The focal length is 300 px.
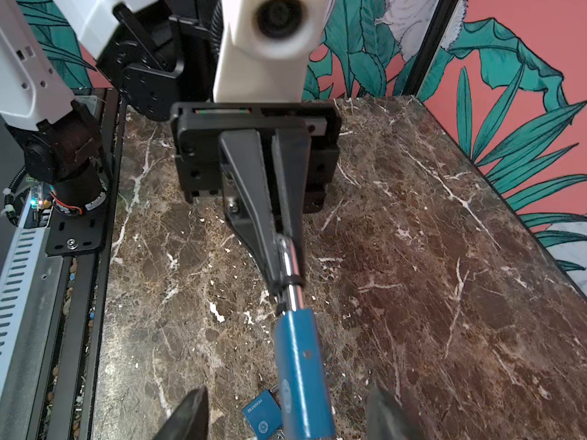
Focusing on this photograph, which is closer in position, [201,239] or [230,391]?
[230,391]

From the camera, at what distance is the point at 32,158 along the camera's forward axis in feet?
1.195

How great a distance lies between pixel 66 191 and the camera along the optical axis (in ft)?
1.368

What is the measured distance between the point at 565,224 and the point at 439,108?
0.382 metres

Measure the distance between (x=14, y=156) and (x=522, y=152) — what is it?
927 mm

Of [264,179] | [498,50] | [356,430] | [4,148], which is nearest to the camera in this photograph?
[264,179]

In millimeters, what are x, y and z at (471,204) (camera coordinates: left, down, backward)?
(-340, -26, -589)

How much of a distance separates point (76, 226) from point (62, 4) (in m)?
0.297

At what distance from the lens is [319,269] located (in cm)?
45.5

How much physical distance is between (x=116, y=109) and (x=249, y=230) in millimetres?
604

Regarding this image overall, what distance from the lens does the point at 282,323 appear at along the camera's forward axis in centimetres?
11.6

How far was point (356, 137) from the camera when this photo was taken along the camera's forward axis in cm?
67.3

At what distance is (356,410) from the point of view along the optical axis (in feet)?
1.133

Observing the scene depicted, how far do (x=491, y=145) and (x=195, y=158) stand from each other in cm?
69.6

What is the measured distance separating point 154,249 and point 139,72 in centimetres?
26.4

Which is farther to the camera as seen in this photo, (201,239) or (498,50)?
(498,50)

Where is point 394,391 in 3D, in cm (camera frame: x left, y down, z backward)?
(-12.2, 19.6, -36.4)

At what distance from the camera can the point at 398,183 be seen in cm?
60.0

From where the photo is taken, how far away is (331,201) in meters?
0.544

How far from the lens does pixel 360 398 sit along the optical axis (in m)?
0.354

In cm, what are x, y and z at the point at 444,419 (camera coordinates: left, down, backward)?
(-17.8, 22.0, -35.3)

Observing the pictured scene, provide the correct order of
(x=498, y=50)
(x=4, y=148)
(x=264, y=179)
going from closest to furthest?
1. (x=264, y=179)
2. (x=4, y=148)
3. (x=498, y=50)

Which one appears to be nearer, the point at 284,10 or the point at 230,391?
the point at 284,10
